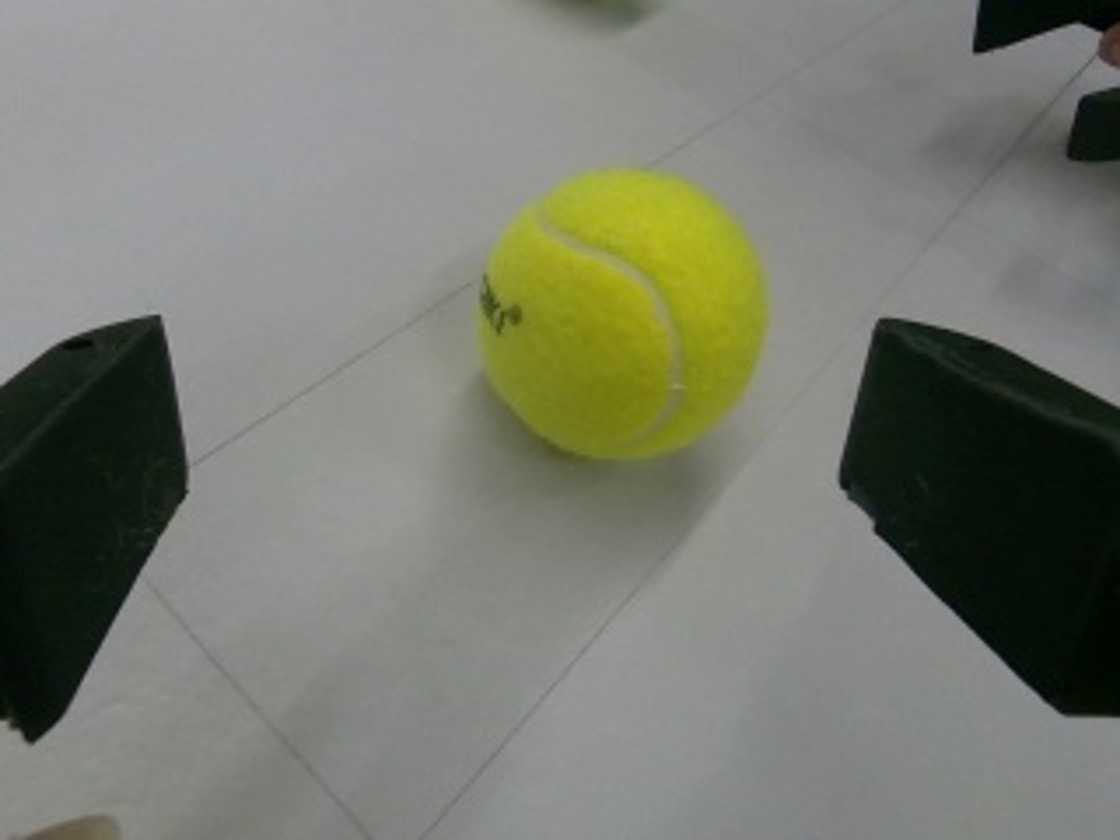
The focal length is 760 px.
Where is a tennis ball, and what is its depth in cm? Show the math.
Position in the image: (621, 316)
Endpoints: (518, 417), (724, 211)
Apparent size = √((724 - 518)² + (417 - 211)²) = 291 px
Actual size ≈ 6.2 cm
Distance = focal length · actual size / apparent size = 760 · 6.2 / 291 = 16.2 cm
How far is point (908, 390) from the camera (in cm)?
8.5
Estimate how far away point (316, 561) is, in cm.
16.5
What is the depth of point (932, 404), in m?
0.08
